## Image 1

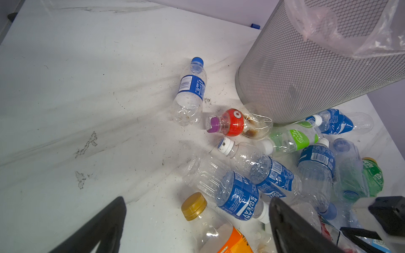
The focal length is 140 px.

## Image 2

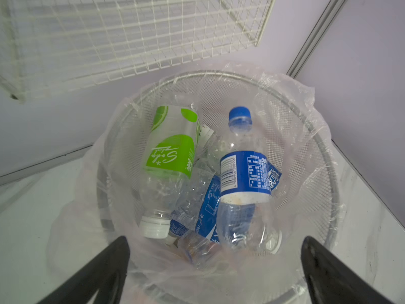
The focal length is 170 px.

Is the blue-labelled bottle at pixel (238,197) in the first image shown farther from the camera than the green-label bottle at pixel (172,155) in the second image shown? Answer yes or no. Yes.
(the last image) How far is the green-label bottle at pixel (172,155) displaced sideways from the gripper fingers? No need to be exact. Left by 47mm.
